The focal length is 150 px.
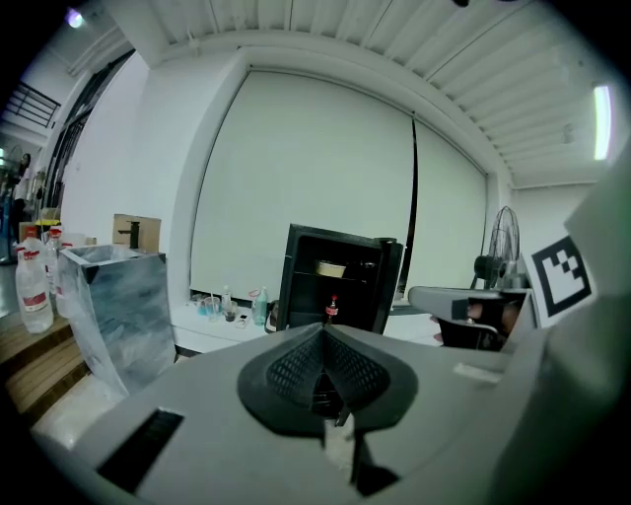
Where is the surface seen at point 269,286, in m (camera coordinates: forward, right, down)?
(1.031, -0.350, 0.250)

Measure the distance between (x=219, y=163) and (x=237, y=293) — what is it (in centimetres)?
98.3

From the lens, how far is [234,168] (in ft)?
3.03

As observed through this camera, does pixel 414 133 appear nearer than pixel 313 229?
No

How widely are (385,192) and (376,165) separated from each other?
254 millimetres

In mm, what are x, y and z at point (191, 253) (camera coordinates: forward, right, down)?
(909, -934, 15)

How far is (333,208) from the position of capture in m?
1.09

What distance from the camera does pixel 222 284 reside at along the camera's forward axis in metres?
0.96

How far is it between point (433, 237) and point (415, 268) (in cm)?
39.7

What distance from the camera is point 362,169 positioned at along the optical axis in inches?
43.61

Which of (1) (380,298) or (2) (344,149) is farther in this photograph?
(2) (344,149)

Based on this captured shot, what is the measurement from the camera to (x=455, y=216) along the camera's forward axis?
1.37m

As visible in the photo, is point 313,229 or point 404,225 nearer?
point 313,229

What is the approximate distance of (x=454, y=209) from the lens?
1.36m

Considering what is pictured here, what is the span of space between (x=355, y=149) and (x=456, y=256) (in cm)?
167.5

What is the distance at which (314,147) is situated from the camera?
102.2 centimetres

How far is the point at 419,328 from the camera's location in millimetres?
1252

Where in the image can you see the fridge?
(335, 280)
